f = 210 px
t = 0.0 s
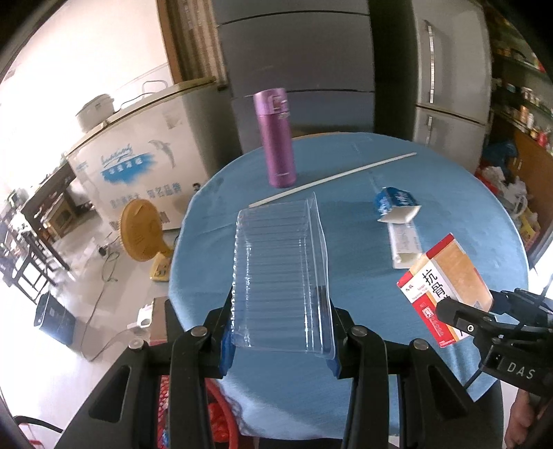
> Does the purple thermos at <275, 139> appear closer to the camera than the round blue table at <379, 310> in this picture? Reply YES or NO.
NO
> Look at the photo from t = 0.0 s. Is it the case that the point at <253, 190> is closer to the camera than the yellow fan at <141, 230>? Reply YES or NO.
YES
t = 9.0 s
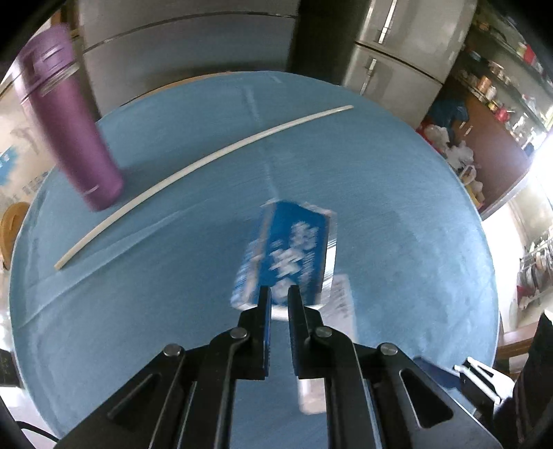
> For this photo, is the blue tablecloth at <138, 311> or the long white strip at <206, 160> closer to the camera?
the blue tablecloth
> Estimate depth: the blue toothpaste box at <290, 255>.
6 inches
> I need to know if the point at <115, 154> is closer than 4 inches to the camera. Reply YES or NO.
NO
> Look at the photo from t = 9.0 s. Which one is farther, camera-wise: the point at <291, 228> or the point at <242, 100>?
the point at <242, 100>
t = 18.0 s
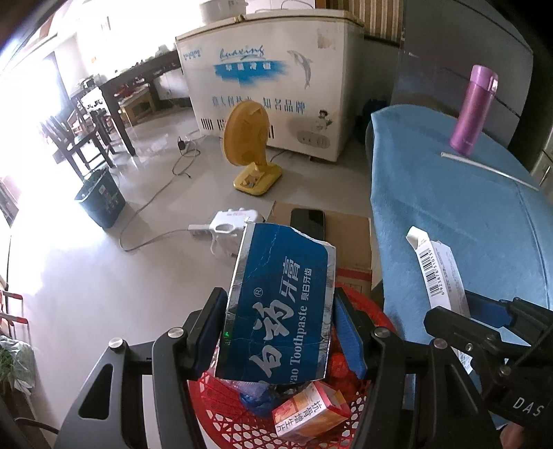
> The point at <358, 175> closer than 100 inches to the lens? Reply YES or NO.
YES
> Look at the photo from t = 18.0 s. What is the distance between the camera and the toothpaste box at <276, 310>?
4 inches
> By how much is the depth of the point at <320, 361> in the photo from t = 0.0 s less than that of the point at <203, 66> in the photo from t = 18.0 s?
27 inches
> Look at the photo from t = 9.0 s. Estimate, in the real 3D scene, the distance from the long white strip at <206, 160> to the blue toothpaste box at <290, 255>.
7 inches
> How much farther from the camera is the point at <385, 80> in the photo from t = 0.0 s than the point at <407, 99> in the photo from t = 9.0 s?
11 inches
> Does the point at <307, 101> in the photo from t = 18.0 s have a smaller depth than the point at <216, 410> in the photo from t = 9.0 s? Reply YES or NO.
NO
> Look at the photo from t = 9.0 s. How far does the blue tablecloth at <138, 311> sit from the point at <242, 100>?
14 inches
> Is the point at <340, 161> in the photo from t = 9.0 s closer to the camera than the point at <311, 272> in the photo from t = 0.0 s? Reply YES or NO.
NO
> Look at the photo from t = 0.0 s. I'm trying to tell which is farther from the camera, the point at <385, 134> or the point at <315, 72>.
the point at <385, 134>
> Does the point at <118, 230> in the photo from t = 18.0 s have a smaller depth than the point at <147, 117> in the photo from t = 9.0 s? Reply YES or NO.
NO
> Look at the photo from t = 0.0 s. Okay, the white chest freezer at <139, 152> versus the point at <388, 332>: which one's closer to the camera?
the point at <388, 332>
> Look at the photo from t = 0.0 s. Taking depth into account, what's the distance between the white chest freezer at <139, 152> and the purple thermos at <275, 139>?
36 inches
